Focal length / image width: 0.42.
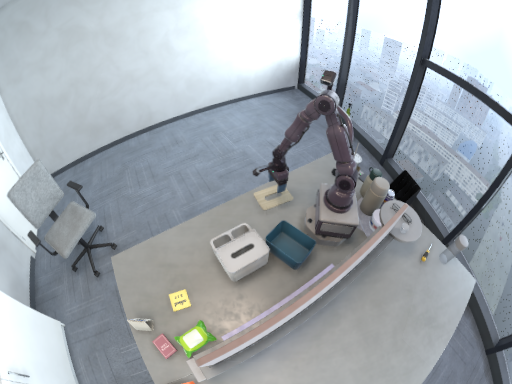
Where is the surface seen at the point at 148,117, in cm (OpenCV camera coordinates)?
(-167.3, -115.9, 294.1)

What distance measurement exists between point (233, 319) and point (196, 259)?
30.6 cm

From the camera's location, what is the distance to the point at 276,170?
89.2 centimetres

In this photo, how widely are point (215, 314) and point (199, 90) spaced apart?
10.844 feet

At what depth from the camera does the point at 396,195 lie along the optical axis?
6.730 feet

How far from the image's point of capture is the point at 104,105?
2.386 m

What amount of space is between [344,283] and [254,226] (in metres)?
0.489

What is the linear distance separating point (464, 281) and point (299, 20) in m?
4.433

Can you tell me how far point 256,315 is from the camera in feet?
2.368

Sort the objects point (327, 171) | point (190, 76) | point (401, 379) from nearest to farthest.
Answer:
point (401, 379) < point (327, 171) < point (190, 76)

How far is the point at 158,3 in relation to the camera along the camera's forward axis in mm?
1874

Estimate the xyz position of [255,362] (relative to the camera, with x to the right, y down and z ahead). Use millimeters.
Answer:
(-2, 600, 596)

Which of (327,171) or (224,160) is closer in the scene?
(327,171)

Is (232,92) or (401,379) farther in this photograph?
(232,92)

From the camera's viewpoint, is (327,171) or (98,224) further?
(98,224)

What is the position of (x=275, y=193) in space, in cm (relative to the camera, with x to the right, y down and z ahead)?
(10.4, 0.8, 114.5)

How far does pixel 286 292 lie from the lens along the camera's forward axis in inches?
30.88

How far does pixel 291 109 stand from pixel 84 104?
3286mm

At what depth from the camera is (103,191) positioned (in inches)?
86.04

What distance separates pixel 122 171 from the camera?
2.426m

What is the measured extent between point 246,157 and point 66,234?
6.789 feet

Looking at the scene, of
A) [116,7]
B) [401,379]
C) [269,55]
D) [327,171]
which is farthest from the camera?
[269,55]

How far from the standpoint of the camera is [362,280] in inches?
31.44
